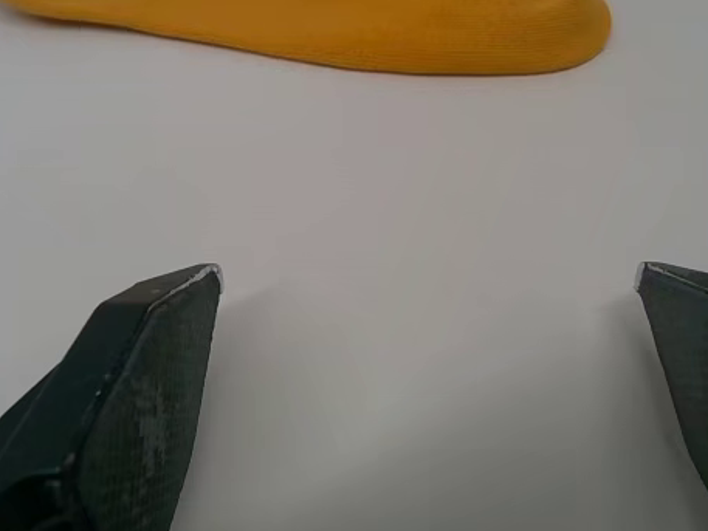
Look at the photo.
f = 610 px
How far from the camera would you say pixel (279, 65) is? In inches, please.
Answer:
Roughly 6.8 in.
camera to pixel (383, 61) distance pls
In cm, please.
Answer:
Roughly 16.5 cm.
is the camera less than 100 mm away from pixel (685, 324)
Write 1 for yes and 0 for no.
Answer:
1
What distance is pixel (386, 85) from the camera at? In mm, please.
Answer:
Roughly 161 mm.
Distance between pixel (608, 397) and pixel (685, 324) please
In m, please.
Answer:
Roughly 0.020 m.
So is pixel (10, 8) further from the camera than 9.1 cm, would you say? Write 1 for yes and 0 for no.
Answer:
1
